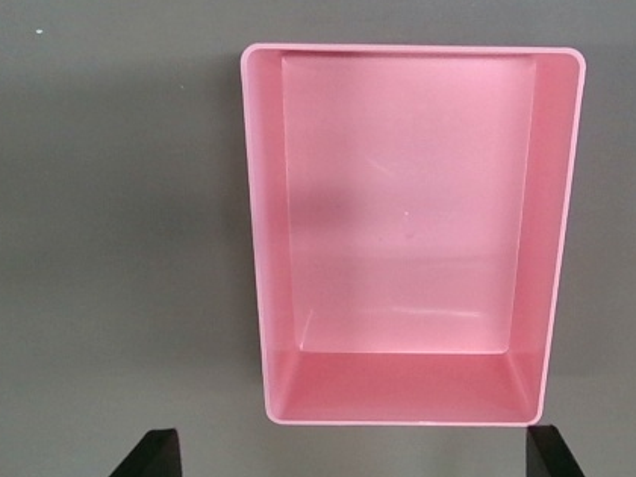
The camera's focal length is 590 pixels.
[INFO] the pink bin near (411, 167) offset from the gripper tips along pointing direction (mm): 382
[INFO] planar TCP move to the pink bin (mm): 31 to the right, 67 up
